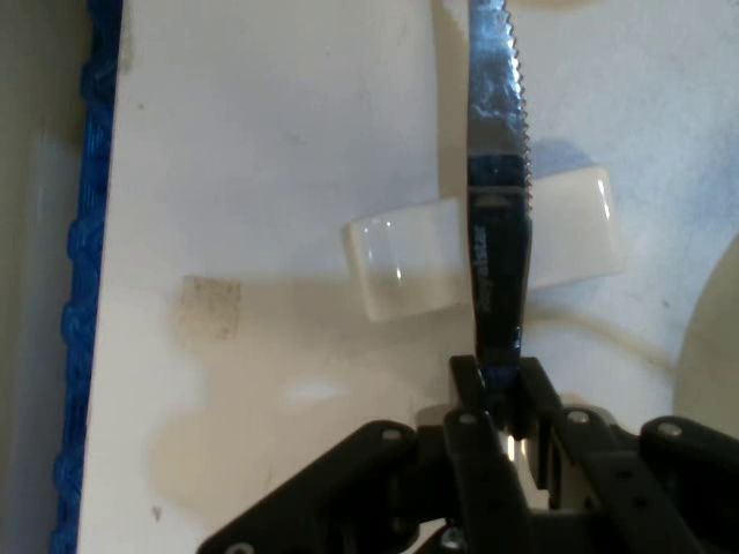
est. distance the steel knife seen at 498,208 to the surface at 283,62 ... 0.09 metres.
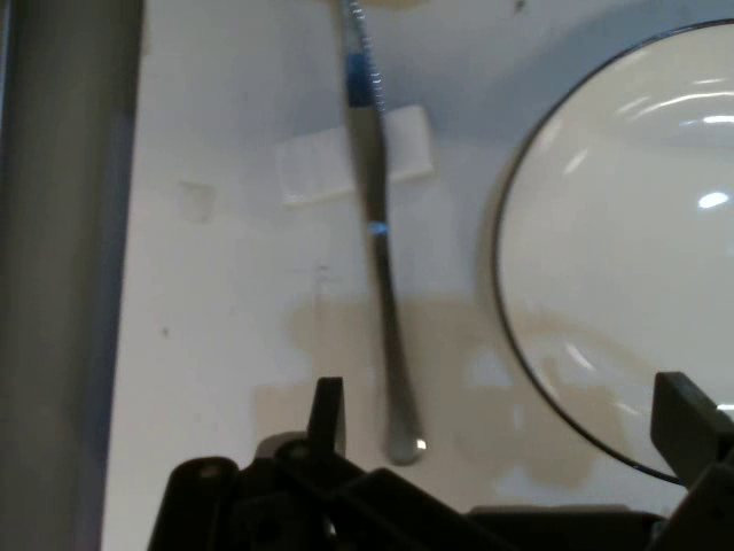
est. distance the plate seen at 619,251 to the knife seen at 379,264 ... 0.11 metres.
